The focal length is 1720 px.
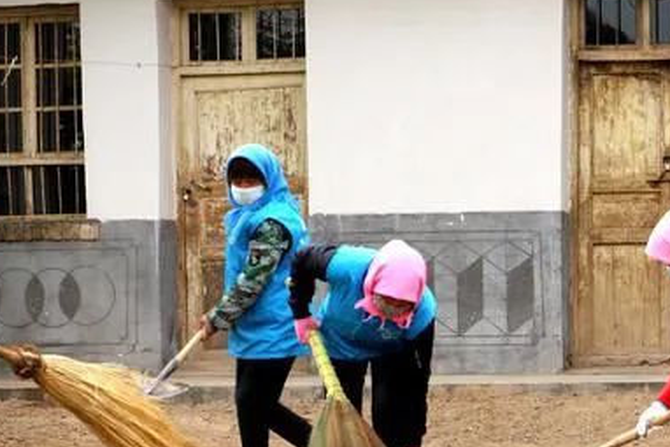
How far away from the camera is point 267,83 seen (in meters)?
12.2

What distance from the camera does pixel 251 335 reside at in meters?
7.34

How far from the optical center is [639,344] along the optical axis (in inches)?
455

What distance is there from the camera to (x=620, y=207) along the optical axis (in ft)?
38.0

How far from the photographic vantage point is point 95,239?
12.3 meters

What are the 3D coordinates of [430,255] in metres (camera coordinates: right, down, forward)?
(0.65, 0.21, 11.64)

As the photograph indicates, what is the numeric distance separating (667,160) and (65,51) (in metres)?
4.41

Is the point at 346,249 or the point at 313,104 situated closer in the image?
the point at 346,249

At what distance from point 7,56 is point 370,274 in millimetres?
6926

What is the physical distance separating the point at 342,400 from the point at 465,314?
523 centimetres

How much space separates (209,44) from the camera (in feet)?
40.5

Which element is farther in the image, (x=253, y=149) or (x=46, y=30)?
(x=46, y=30)

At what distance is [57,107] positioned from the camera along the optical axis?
41.5 feet

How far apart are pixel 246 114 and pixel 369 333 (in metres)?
5.80

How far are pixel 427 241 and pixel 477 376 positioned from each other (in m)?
0.99

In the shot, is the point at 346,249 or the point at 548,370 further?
the point at 548,370

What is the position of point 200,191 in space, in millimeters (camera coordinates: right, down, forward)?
(-953, -223, 12366)

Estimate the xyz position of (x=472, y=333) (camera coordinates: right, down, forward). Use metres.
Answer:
(0.93, 0.75, 11.57)

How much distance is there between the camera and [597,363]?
455 inches

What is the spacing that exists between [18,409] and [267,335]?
4.49 metres

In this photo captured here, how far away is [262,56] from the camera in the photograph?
40.2 ft
